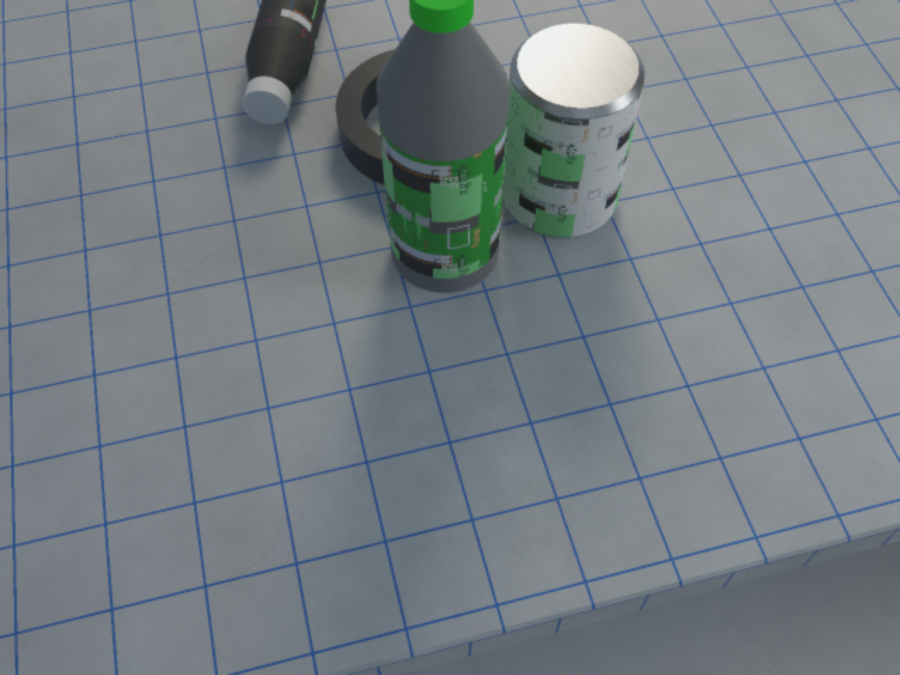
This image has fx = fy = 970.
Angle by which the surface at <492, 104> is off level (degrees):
63
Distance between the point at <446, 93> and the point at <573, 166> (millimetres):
113
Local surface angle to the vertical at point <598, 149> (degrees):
0
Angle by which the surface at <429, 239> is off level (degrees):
90
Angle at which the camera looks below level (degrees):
57
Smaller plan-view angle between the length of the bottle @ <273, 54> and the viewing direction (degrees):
6
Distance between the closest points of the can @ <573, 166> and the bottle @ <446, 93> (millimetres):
14
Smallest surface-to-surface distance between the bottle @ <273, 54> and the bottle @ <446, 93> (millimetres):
109
